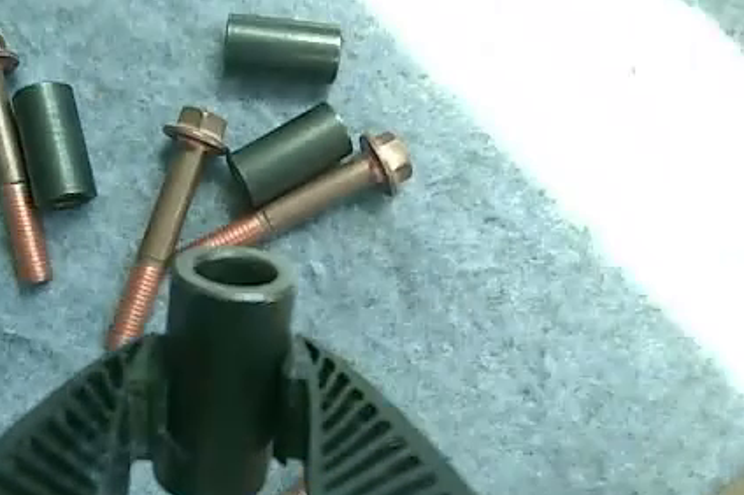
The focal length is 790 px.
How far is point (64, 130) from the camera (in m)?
0.23
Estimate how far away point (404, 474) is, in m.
0.10
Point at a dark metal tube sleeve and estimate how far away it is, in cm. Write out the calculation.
Position in the image: (228, 337)
Endpoints: (166, 371), (279, 381)
Apparent size = √((279 - 166)² + (381 - 371)²) = 113 px
True size ≈ 1.7 cm
Depth = focal length × true size / apparent size = 790 × 1.7 / 113 = 11.9 cm
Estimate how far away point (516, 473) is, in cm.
23.4
